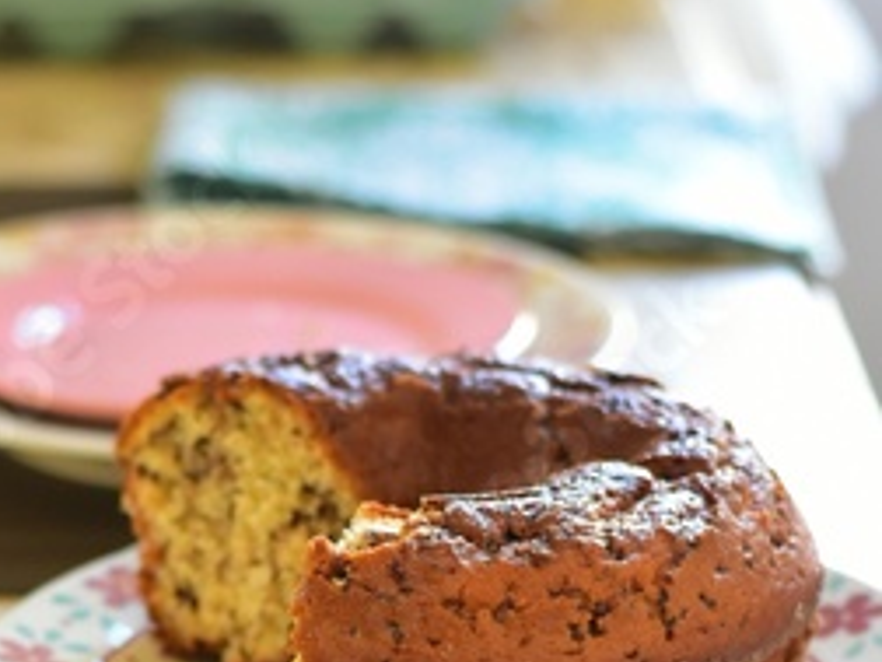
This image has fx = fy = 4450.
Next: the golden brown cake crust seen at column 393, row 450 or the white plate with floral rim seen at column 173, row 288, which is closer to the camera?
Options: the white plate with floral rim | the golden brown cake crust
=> the golden brown cake crust
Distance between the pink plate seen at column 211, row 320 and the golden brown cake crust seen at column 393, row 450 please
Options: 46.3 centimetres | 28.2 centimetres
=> 28.2 centimetres
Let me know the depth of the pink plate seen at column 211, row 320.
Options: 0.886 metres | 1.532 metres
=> 1.532 metres
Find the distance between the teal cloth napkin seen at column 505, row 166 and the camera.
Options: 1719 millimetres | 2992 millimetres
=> 1719 millimetres
